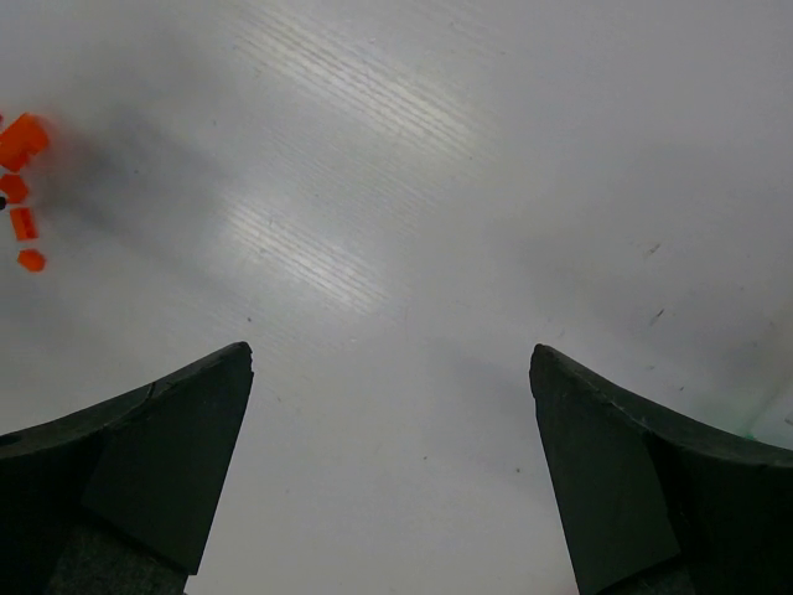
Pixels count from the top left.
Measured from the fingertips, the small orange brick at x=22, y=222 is 35.6cm away.
